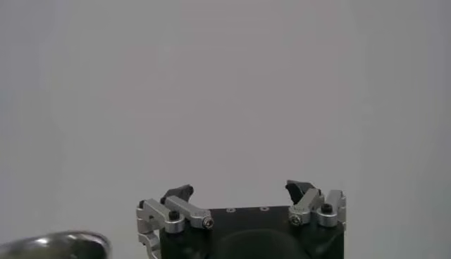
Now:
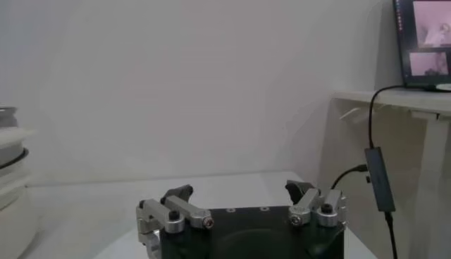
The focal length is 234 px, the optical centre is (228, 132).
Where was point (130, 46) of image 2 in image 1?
[218, 132]
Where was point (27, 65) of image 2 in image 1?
[117, 161]
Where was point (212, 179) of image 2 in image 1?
out of view
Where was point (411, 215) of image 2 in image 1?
out of view
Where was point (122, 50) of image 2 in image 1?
[209, 137]
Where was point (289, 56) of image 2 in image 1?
[432, 124]
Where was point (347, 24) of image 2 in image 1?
out of view
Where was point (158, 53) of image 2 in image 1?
[251, 137]
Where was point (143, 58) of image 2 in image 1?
[233, 144]
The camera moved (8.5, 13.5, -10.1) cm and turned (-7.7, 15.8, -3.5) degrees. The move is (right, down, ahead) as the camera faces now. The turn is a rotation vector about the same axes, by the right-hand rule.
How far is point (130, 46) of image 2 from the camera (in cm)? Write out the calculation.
Match in image 1: (218, 132)
Lens distortion: small
With the camera's turn undone = (218, 132) rotated by (7.7, -15.8, 3.5) degrees = (151, 97)
Shift in y = 97 - 46 = 51 px
Pixels from centre = 97 - 132 = -35 px
Depth = (focal length * move down - pixels from centre * move ahead) / shift = (234 * 13.5 - (-35) * (-10.1)) / 51 = (3159 - 353.5) / 51 = 2805.5 / 51 = 55.0 cm
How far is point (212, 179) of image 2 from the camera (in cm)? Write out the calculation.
Match in image 1: out of view, so can't triangulate
Depth by eye: about 61.9 cm
